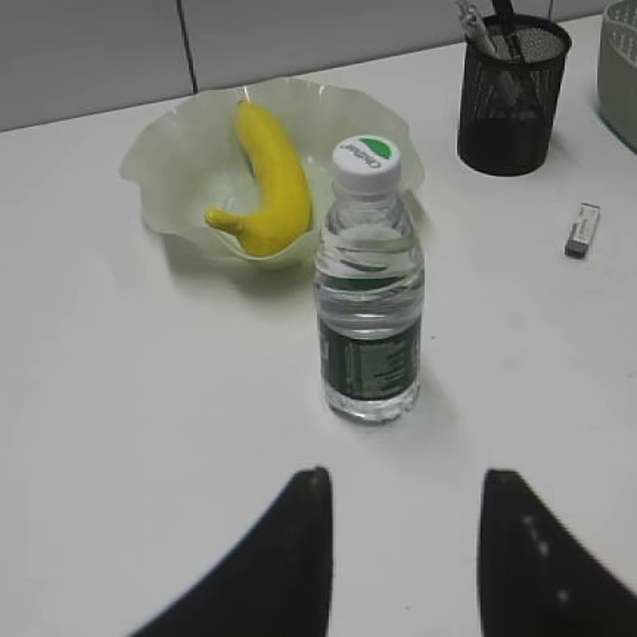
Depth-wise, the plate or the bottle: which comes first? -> The bottle.
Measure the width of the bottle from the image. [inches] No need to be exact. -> Just about 2 inches.
